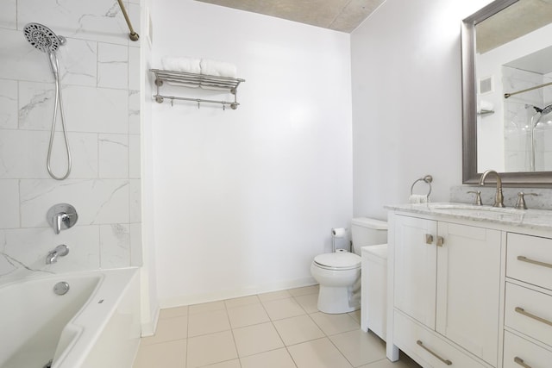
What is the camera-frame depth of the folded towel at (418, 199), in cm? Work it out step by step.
Opposite edges: (408, 198), (428, 199)
Actual size across the line of sight ~ 13.1 cm
Size in pixels = sqrt((428 - 408)**2 + (199 - 198)**2) = 20 px
Focal length ~ 240 px
Distance from the camera = focal length * actual size / size in pixels = 240 * 13.1 / 20 = 157.2 cm
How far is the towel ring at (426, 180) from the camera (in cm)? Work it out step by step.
Opposite edges: (427, 174), (427, 198)
Actual size across the line of sight ~ 16.9 cm
Size in pixels = 198 - 174 = 24 px
Distance from the camera = focal length * actual size / size in pixels = 240 * 16.9 / 24 = 169.0 cm
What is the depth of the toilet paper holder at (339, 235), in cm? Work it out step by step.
Opposite edges: (334, 227), (336, 251)
Actual size across the line of sight ~ 23.0 cm
Size in pixels = sqrt((336 - 334)**2 + (251 - 227)**2) = 24 px
Distance from the camera = focal length * actual size / size in pixels = 240 * 23.0 / 24 = 230.0 cm
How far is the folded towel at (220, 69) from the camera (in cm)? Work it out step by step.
Opposite edges: (200, 66), (236, 70)
Actual size across the line of sight ~ 28.8 cm
Size in pixels = sqrt((236 - 200)**2 + (70 - 66)**2) = 36 px
Distance from the camera = focal length * actual size / size in pixels = 240 * 28.8 / 36 = 192.0 cm
